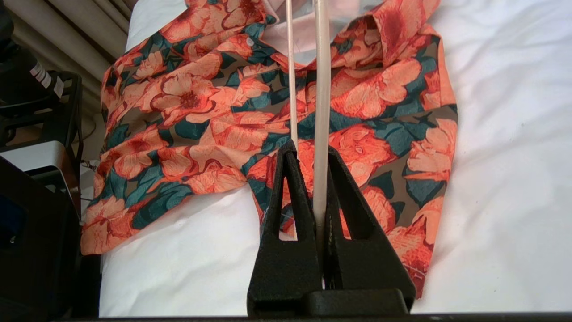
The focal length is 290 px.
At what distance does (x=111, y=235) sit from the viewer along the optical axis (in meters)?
0.351

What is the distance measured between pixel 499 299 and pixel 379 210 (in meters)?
0.099

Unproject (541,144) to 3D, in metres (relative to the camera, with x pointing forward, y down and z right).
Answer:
(0.224, -0.013, 0.200)

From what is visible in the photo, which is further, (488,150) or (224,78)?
(224,78)

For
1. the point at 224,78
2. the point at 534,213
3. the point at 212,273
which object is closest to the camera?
the point at 534,213

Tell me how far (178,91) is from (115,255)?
0.771 ft

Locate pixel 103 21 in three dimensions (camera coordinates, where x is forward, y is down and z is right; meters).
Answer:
(1.234, -0.608, -0.796)

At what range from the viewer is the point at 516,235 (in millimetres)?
204

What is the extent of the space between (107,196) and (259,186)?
0.261 m

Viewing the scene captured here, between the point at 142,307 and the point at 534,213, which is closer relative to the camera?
the point at 534,213

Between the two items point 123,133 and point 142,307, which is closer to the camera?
point 142,307

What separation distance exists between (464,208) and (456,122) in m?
0.078

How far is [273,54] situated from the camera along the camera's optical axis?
38.8cm

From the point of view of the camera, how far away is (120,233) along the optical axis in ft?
1.135

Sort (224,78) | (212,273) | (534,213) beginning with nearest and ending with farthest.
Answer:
(534,213), (212,273), (224,78)

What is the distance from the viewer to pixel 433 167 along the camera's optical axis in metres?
0.241

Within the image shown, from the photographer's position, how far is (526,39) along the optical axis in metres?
0.271

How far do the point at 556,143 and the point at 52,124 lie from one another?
687 mm

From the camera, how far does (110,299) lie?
325 millimetres

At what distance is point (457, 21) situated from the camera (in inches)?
12.53

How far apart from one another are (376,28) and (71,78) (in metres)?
0.617

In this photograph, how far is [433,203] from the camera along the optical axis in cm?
22.4

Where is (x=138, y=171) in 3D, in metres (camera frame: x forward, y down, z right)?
(0.392, 0.013, -0.203)
